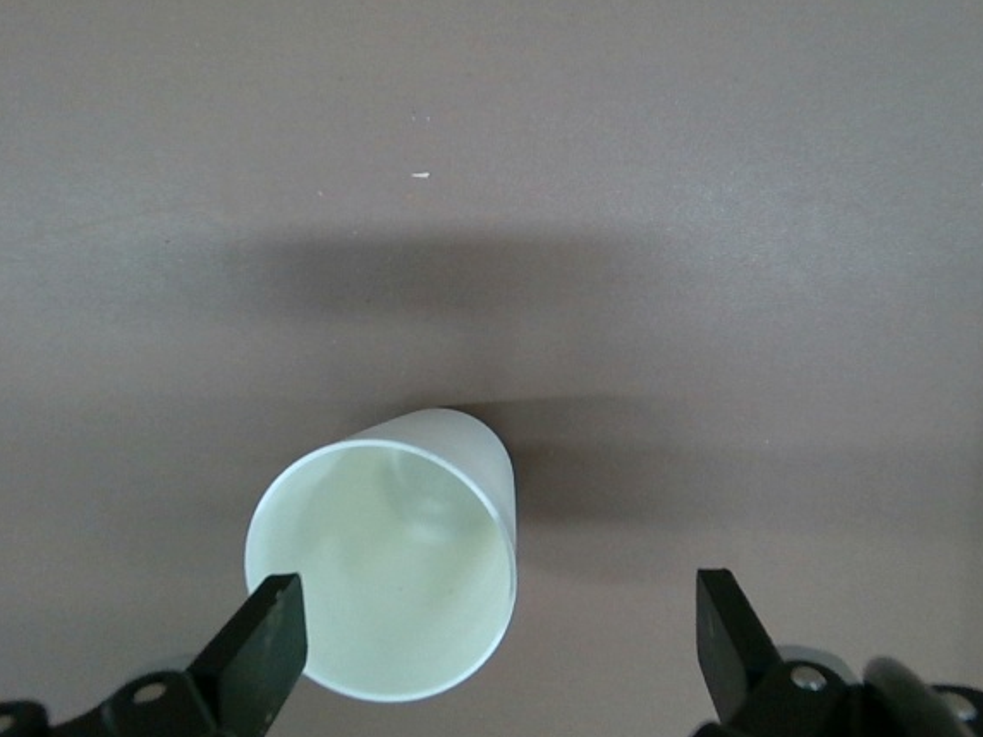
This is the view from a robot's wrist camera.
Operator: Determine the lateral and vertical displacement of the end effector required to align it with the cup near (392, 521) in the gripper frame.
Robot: 0.047 m left, 0.023 m down
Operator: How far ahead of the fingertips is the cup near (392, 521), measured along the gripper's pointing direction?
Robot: 0.095 m
